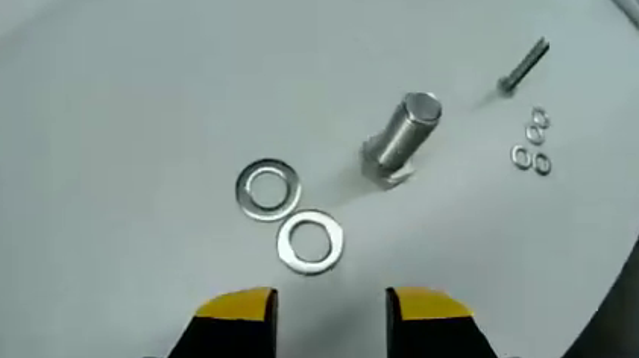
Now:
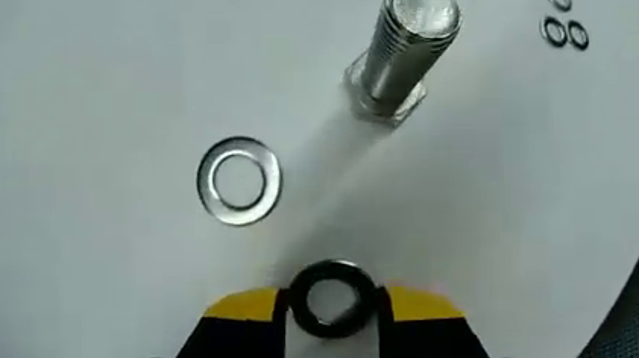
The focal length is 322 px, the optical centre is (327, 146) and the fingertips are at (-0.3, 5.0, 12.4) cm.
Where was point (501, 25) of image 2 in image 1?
[481, 143]
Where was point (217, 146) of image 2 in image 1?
[260, 162]
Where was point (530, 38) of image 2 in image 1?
[501, 158]
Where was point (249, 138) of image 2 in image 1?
[284, 163]
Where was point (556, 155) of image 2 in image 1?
[502, 245]
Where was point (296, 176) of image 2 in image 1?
[312, 199]
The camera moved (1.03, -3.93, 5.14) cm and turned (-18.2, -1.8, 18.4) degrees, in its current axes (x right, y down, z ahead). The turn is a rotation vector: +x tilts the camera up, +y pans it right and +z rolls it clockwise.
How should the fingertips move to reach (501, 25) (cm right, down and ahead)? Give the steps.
Same point in image 1: (481, 143)
Lens distortion: too large to triangulate
Depth ~ 14.0 cm
Right of the camera ~ 9.0 cm
Down from the camera ~ -6.3 cm
Offset = (right, down, depth) - fingertips = (9.0, -6.3, 14.0) - (-0.3, 5.0, 12.4) = (9.3, -11.3, 1.6) cm
Between the fingers? no
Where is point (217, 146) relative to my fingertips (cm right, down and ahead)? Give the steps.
Same point in image 1: (260, 162)
Lens distortion: small
Corrected for the turn = (260, 162) rotated by (18.2, 1.8, -18.4) degrees = (261, 79)
Parallax in y = 79 - 146 = -67 px
Pixels from centre = 79 - 146 = -67 px
Depth = (focal length * move down - pixels from centre * move ahead) / parallax = (322 * (-3.93) - (-67) * 5.14) / (-67) = (-1265.46 - (-344.38)) / (-67) = -921.08 / (-67) = 13.7 cm
Right of the camera ~ -4.9 cm
Down from the camera ~ 0.0 cm
Offset = (right, down, depth) - fingertips = (-4.9, 0.0, 13.7) - (-0.3, 5.0, 12.4) = (-4.6, -5.0, 1.3) cm
Between the fingers? no
